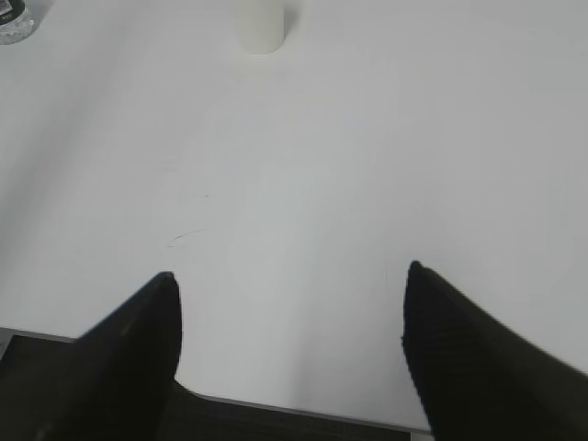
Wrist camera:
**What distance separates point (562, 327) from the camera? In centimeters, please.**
roughly 33.0 cm

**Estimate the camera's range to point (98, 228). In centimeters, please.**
roughly 39.6 cm

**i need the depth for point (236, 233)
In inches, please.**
roughly 15.2 in

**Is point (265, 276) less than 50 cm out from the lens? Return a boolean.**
true

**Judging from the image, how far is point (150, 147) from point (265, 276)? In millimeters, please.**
roughly 185 mm

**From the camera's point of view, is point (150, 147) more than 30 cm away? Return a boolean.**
true

